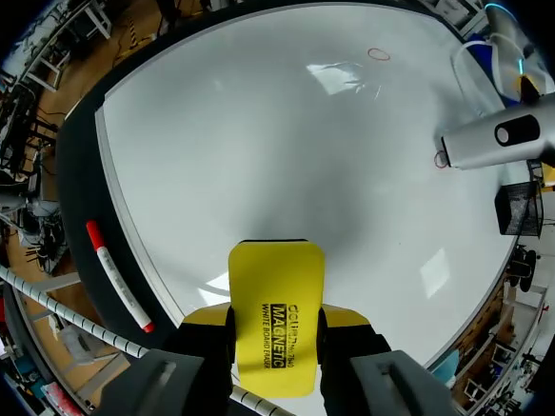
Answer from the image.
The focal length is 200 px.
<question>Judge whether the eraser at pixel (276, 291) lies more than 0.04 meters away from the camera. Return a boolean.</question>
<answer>true</answer>
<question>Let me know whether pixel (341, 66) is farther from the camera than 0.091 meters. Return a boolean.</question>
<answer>true</answer>
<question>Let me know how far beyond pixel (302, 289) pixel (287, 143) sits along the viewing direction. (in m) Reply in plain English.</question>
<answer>Close to 0.088 meters.</answer>
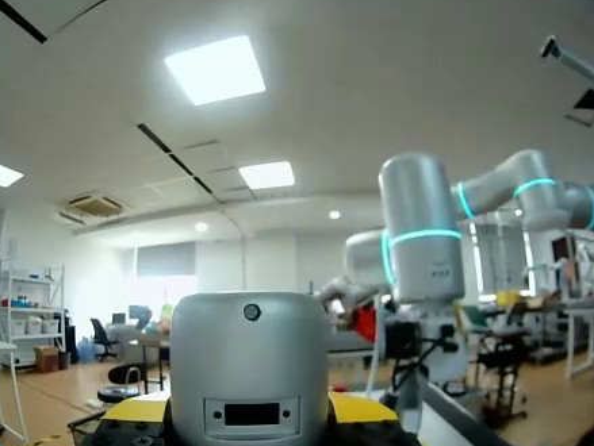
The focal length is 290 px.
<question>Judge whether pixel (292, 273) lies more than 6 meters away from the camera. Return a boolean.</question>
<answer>false</answer>
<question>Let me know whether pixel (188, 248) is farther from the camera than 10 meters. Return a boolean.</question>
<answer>false</answer>
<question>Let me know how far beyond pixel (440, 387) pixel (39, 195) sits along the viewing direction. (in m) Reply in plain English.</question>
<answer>Close to 1.057 meters.</answer>
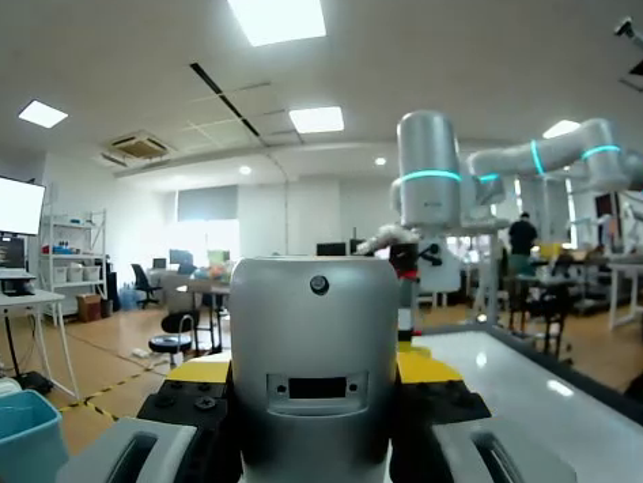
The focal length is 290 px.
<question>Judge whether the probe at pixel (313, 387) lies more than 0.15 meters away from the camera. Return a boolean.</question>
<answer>false</answer>
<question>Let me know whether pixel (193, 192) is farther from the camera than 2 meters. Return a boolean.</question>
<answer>true</answer>
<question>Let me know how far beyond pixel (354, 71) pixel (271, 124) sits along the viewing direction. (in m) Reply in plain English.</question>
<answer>Close to 1.095 meters.</answer>
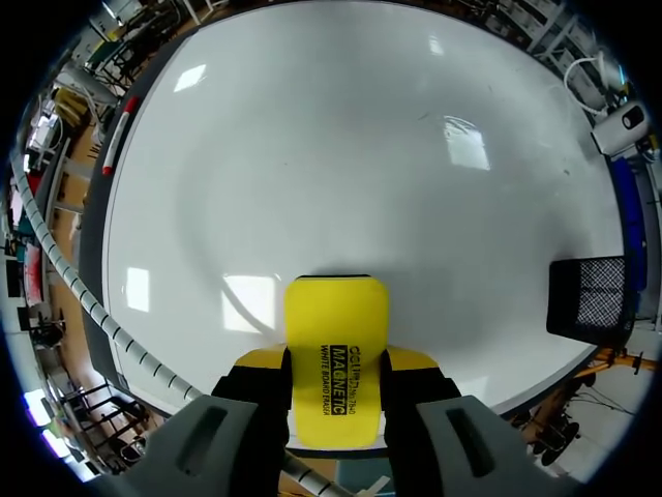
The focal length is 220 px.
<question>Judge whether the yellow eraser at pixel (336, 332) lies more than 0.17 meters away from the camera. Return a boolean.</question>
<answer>false</answer>
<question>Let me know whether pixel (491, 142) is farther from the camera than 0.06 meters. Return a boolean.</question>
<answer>true</answer>
